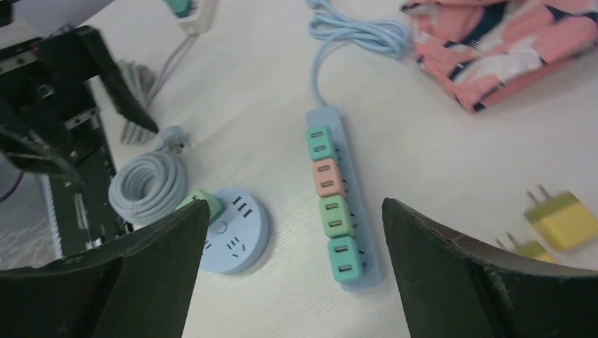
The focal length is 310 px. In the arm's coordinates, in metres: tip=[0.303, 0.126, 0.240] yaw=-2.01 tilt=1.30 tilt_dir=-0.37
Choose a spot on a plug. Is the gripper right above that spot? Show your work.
Plug: pixel (559, 217)
Where the gripper would land: (337, 250)
Offset right in the image ≈ 0.210 m
Offset up in the image ≈ 0.029 m
Image right, in the arm's axes = (cos(yaw), sin(yaw)) = (cos(-2.01), sin(-2.01)) = (-0.425, -0.905)
Image up, in the arm's axes = (-sin(yaw), cos(yaw)) = (0.905, -0.425)
Move = offset right × image right + offset up × image up = 0.210 × (-0.425, -0.905) + 0.029 × (0.905, -0.425) = (-0.063, -0.202) m
Goal = tip + move = (0.303, 0.126) + (-0.063, -0.202) = (0.240, -0.076) m
Distance to move = √((-0.063)² + (-0.202)²) = 0.212 m
Lined up (within 0.02 m)? 0.212 ≥ 0.02, so no
